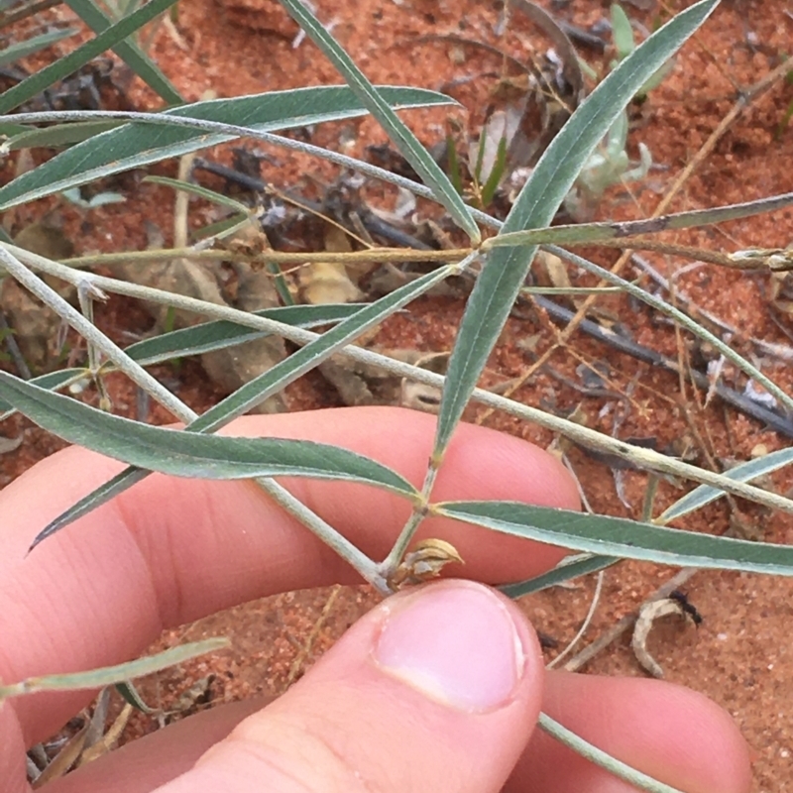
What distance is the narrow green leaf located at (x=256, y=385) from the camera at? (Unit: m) 0.135 meters
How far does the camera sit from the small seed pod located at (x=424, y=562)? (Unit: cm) 14.6 centimeters
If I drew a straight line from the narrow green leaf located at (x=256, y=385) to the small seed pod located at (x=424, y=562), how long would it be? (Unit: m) 0.028 meters
